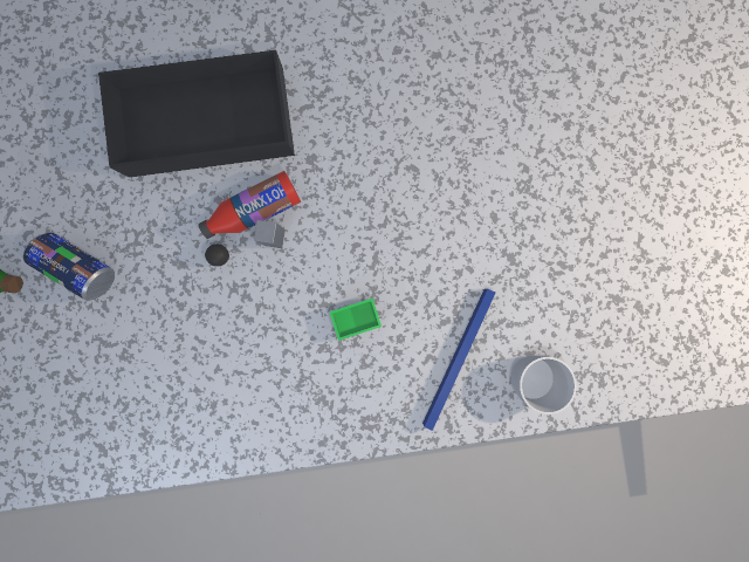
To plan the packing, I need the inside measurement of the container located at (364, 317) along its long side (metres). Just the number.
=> 0.070
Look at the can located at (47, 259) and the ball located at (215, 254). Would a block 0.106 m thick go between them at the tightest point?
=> yes
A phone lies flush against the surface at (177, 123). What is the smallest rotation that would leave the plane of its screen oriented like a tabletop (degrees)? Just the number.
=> 0
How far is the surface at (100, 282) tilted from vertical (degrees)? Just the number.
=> 1
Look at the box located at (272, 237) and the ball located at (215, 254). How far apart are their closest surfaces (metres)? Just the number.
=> 0.060
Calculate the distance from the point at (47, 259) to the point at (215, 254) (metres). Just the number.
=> 0.264
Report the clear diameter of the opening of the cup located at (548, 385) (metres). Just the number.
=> 0.086
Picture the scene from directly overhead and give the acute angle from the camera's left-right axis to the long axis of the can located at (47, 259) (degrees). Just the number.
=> 31
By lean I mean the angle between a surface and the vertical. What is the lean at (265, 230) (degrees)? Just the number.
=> 90
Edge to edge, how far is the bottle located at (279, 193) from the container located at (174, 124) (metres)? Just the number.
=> 0.037
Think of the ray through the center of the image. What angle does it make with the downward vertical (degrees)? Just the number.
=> 3
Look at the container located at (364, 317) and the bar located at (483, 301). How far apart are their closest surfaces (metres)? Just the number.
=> 0.140
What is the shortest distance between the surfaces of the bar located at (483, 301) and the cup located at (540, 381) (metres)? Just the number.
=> 0.085
